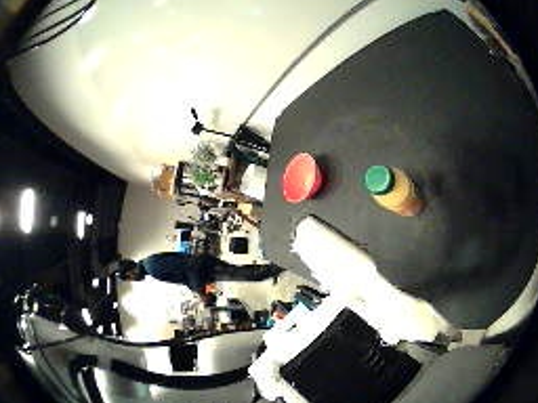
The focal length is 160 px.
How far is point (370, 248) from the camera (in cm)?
35.7
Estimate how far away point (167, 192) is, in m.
2.375
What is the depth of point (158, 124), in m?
1.326
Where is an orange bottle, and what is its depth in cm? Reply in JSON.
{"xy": [394, 192], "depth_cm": 19.3}
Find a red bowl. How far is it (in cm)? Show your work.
Location: (303, 177)
Endpoints: (302, 154), (302, 200)
Size in the image = 200 - 154 = 46 px
Actual size ≈ 17.8 cm
Depth = focal length * actual size / size in the image = 160 * 17.8 / 46 = 61.9 cm
